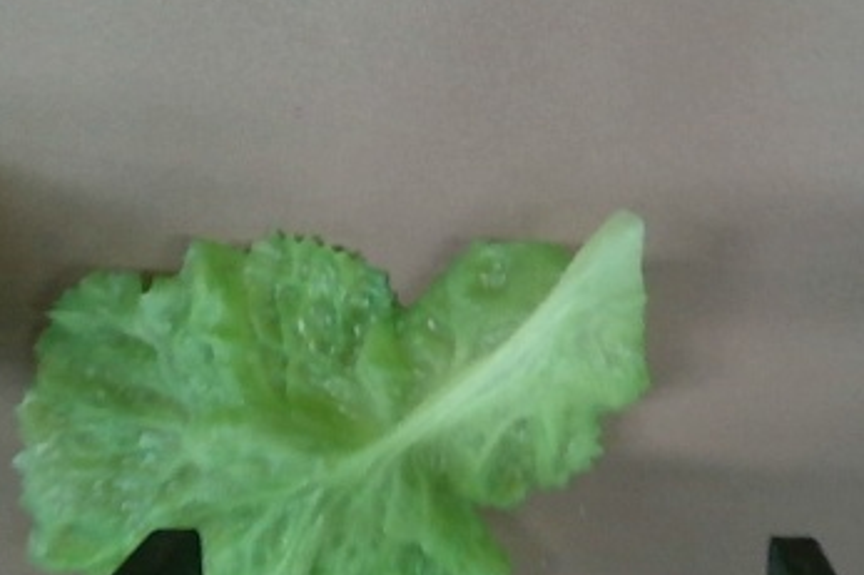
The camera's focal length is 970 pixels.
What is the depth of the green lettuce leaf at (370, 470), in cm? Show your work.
True size ≈ 14.3 cm
Edges: (22, 494), (596, 456)
Apparent size = √((596 − 22)² + (494 − 456)²) = 575 px
Depth = focal length × true size ÷ apparent size = 970 × 14.3 ÷ 575 = 24.1 cm
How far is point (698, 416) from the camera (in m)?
0.242
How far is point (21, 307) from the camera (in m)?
0.241
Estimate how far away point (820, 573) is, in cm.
13.3
